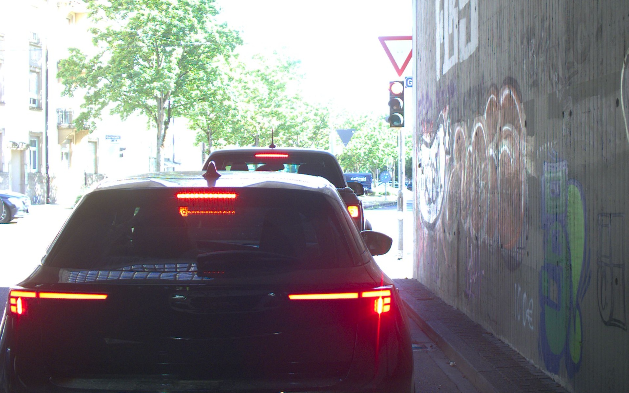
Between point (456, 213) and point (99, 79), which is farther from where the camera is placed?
point (99, 79)

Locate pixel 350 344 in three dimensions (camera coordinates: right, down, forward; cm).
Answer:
(15, 60, 448)

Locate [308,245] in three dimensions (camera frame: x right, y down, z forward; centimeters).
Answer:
(-2, 22, 461)

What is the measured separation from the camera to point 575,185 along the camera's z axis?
7385mm

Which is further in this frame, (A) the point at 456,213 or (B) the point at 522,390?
(A) the point at 456,213

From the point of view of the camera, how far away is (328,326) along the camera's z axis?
435 cm

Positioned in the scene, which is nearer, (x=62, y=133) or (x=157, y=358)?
(x=157, y=358)

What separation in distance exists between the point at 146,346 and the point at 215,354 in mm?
277

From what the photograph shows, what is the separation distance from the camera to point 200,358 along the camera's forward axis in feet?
14.2

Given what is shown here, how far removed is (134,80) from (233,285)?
164 ft

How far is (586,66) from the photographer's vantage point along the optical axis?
7090mm

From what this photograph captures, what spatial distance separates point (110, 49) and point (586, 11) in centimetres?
6315

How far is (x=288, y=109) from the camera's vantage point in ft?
258

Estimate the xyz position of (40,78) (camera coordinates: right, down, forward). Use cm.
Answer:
(-1422, -593, 5875)

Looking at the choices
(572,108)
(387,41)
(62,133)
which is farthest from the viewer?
(62,133)

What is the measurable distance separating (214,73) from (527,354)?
48119 millimetres

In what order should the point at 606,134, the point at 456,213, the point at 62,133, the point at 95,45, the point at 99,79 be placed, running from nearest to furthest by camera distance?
the point at 606,134
the point at 456,213
the point at 99,79
the point at 62,133
the point at 95,45

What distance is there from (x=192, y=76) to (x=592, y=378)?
167ft

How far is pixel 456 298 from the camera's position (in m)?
12.7

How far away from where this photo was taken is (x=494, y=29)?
10.3m

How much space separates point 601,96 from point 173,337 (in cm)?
348

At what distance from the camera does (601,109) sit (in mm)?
6756

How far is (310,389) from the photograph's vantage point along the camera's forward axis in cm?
432
